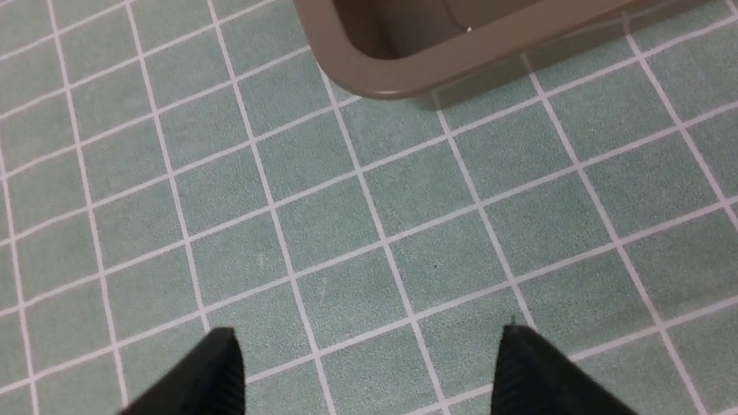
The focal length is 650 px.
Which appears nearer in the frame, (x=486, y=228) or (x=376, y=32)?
(x=486, y=228)

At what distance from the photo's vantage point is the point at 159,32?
0.372 m

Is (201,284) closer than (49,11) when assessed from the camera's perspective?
Yes

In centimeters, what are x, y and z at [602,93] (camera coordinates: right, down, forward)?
(10.9, -5.3, 30.7)

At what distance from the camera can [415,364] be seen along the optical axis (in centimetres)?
28.6

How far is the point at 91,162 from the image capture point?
0.354 metres

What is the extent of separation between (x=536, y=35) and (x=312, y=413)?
183mm

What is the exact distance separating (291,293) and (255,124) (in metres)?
0.094

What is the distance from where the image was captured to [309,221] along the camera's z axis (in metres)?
0.317

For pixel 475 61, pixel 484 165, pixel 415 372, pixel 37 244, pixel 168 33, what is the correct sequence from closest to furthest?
pixel 475 61 → pixel 415 372 → pixel 484 165 → pixel 37 244 → pixel 168 33

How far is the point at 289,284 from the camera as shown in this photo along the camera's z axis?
30.9 cm

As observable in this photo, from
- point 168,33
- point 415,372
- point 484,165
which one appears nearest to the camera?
point 415,372

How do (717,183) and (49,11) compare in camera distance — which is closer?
(717,183)

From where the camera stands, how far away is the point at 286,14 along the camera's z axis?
0.358 metres

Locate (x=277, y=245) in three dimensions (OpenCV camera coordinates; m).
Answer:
(-0.045, 0.019, 0.317)

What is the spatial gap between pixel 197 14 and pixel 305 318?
189 millimetres

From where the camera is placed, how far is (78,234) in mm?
341

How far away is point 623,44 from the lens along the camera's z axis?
12.29 inches

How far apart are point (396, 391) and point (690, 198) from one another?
0.152 m

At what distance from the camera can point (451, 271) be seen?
29.6 centimetres

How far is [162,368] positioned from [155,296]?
0.036m

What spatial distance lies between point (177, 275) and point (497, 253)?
15.6 cm

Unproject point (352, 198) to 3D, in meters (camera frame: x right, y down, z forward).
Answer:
(-0.008, -0.005, 0.316)
